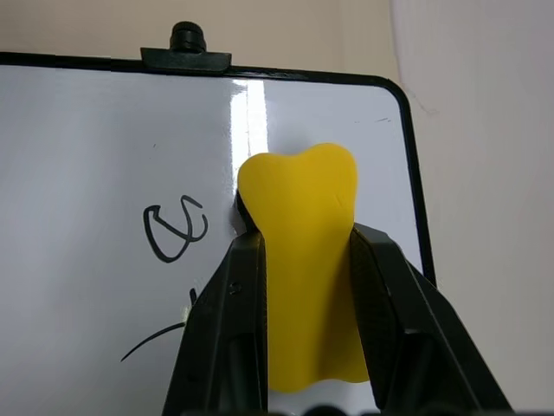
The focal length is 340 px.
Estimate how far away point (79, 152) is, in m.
0.11
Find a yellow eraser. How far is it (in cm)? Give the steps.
Pixel: (303, 261)
Edges: (293, 154), (328, 379)
Size in pixels = √((328 - 293)² + (379 - 154)²) = 228 px
Actual size ≈ 6.3 cm
Distance = focal length · actual size / size in pixels = 340 · 6.3 / 228 = 9.4 cm
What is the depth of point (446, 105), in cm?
15.4
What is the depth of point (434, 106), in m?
0.15
